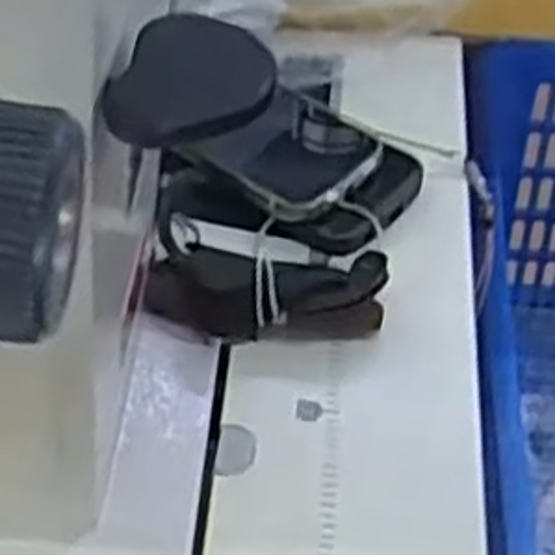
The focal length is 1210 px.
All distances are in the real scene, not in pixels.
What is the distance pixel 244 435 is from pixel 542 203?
683mm

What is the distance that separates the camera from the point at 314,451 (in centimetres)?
51.5

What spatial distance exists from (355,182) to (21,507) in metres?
0.245

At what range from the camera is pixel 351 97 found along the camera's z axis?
0.713 m

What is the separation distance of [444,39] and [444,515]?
34.5cm

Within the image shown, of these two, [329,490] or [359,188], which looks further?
[359,188]

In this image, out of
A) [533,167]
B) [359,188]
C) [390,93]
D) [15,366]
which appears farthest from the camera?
[533,167]

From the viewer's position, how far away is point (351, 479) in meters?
0.505

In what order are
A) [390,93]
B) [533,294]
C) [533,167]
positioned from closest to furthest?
[390,93]
[533,167]
[533,294]

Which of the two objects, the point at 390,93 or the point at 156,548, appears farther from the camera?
the point at 390,93

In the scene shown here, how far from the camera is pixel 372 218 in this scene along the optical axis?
23.69 inches

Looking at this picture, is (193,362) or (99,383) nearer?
(99,383)

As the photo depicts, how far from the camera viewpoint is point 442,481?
50.4 centimetres

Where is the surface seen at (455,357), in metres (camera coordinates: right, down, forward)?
(0.080, 0.036, 0.539)

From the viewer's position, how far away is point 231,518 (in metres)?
0.488

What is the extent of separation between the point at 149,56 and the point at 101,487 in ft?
0.617

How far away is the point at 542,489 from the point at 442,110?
43.2 centimetres

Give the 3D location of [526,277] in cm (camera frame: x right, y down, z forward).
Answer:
(24.9, 0.0, 120.2)

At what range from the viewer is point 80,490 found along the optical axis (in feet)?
1.559

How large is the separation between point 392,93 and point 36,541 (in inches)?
14.64

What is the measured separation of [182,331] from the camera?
0.552m

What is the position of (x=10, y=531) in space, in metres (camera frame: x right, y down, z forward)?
(-0.102, 0.097, 0.466)

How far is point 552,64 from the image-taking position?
3.276 feet
